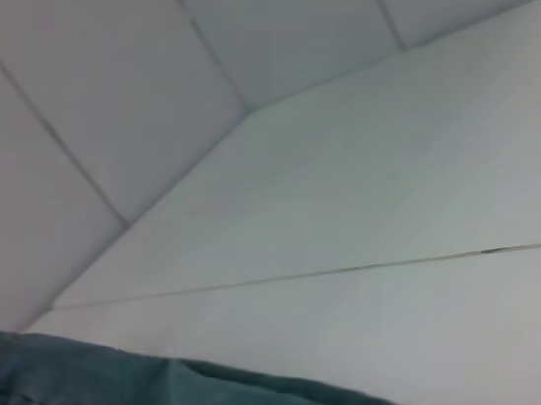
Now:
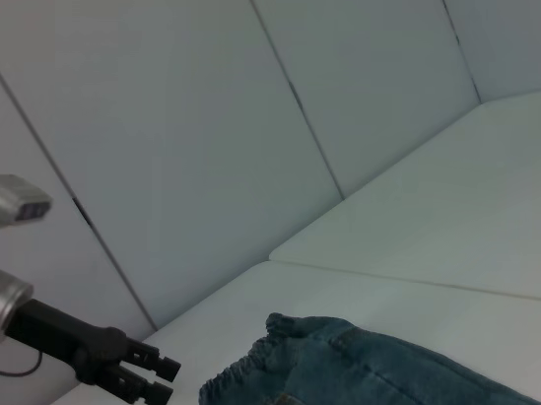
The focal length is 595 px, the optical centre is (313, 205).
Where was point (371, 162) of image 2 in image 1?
[152, 186]
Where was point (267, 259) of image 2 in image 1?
[50, 308]
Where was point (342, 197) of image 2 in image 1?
[127, 226]
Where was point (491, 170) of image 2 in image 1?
[260, 173]
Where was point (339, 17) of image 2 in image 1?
[85, 45]
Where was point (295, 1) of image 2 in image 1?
[31, 34]
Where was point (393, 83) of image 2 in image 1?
[158, 105]
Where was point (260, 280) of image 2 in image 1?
[45, 331]
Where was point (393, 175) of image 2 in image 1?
[176, 195]
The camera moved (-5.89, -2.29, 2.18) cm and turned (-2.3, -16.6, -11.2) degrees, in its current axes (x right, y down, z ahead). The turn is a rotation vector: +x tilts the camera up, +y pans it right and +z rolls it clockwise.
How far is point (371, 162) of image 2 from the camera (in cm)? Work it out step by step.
Match in image 1: (152, 186)
Lens distortion: small
Without the rotation = (152, 186) rotated by (2.3, 16.6, 11.2) degrees = (336, 150)
Disparity in x = 336 - 371 = -35 px
Pixels from centre = 336 - 313 = 23 px
Depth = (focal length · move right - pixels from centre · move ahead) / disparity = (595 · (-5.89) - 23 · 2.18) / (-35) = (-3504.55 - 50.14) / (-35) = -3554.69 / (-35) = 101.6 cm
